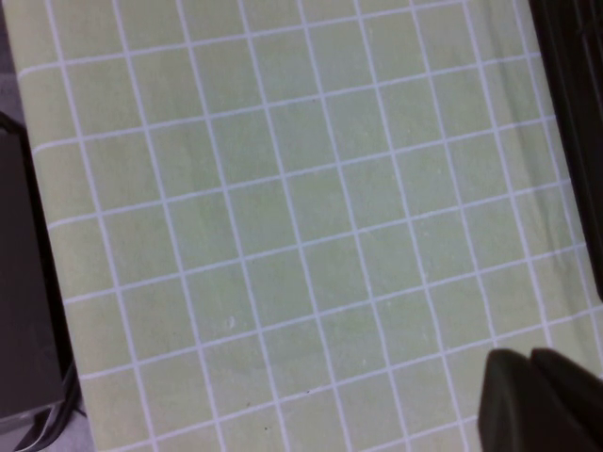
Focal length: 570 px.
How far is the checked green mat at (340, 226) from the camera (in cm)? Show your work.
Physical span ≈ 38.0 cm
Edge pixels: (48, 226), (580, 226)
Span in pixels = 580 − 48 = 532 px
Depth = focal length × physical span ÷ span in pixels = 570 × 38.0 ÷ 532 = 40.7 cm
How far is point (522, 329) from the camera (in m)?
0.423
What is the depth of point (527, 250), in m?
0.428
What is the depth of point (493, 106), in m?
0.432
